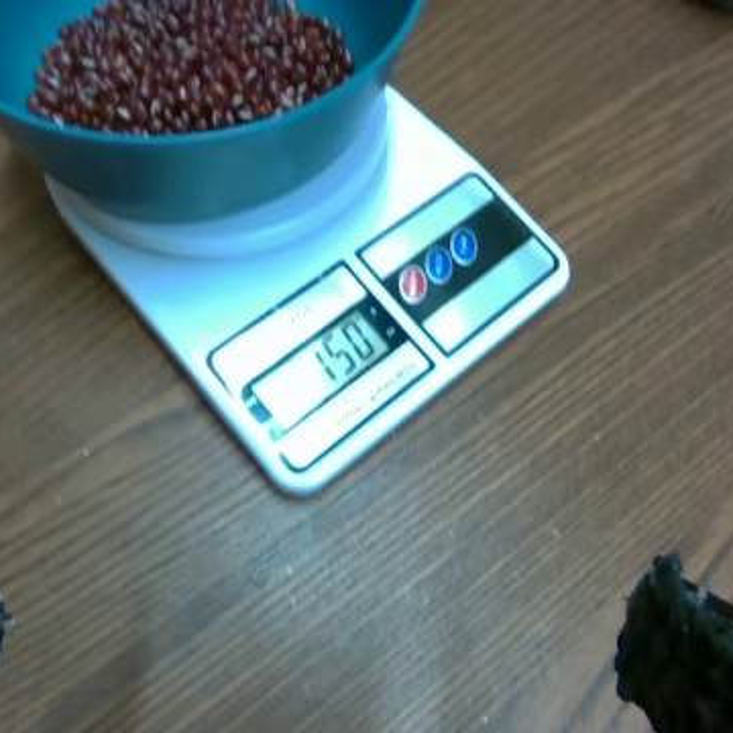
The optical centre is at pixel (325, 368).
Prompt: how far is the display from the camera along each axis (x right, y down, z forward)? give three numbers in meters.
Response: (0.010, -0.008, 0.249)

